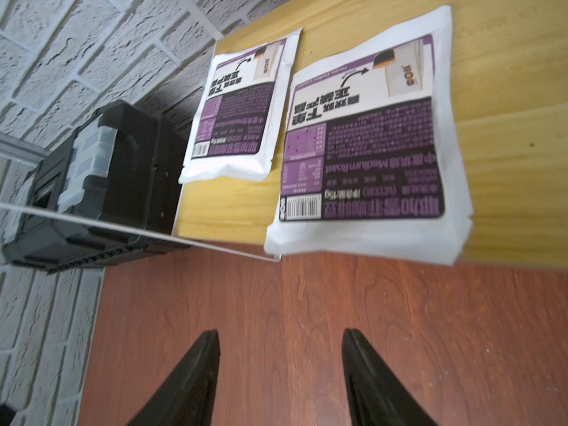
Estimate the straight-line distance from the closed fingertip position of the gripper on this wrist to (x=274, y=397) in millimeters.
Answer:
250

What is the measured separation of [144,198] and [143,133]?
9.5 centimetres

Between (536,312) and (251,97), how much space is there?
0.28 m

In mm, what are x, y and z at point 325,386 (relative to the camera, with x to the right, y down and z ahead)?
(45, 176, 265)

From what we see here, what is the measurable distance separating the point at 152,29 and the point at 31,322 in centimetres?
64.0

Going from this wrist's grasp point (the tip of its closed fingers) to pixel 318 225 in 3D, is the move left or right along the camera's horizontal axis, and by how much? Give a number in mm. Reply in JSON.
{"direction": "right", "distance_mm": 19}

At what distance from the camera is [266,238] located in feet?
0.49

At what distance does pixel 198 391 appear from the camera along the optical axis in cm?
7.9

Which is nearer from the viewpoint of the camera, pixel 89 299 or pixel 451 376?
pixel 451 376

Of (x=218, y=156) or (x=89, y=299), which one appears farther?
(x=89, y=299)

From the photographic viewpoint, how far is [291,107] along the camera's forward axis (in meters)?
0.17

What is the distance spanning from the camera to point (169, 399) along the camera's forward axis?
6.6 centimetres

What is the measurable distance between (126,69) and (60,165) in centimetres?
18.5

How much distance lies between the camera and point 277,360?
0.30 metres

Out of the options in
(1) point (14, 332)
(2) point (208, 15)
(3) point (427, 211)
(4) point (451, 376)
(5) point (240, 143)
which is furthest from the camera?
(1) point (14, 332)

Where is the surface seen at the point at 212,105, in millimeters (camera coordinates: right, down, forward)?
(-63, -89, 209)

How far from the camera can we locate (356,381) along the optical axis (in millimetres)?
71

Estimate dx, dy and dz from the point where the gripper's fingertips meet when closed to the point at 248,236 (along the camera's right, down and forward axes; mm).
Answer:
(-23, -35, 61)

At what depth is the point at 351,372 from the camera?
77mm

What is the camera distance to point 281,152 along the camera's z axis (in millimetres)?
160

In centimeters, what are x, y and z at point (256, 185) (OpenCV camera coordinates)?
(-1.9, -1.8, 16.4)

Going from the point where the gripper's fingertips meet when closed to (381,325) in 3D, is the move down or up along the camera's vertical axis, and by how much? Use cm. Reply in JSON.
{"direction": "down", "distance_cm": 6.0}

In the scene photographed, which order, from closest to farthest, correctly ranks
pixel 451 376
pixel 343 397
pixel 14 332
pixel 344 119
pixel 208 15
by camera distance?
pixel 344 119 < pixel 451 376 < pixel 343 397 < pixel 208 15 < pixel 14 332

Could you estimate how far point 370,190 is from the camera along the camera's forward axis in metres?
0.12

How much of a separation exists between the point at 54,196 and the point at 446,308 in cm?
53.2

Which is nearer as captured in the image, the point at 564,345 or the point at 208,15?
the point at 564,345

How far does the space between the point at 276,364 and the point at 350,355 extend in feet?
0.85
